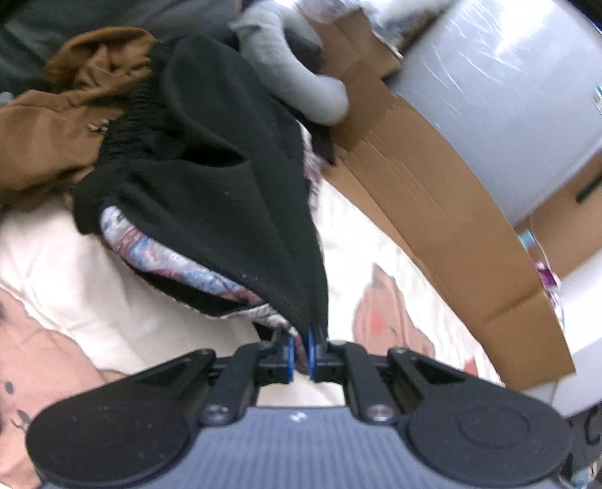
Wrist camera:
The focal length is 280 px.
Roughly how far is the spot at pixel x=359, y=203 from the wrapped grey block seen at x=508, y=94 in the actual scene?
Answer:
41.3 centimeters
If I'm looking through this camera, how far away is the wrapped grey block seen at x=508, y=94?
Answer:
35.4 centimeters
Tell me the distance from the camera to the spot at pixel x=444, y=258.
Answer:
54.0 centimeters
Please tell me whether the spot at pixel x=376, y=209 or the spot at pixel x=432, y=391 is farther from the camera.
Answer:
the spot at pixel x=376, y=209
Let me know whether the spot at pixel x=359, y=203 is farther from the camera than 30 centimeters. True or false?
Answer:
true
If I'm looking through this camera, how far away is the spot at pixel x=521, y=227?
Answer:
48.6 centimeters
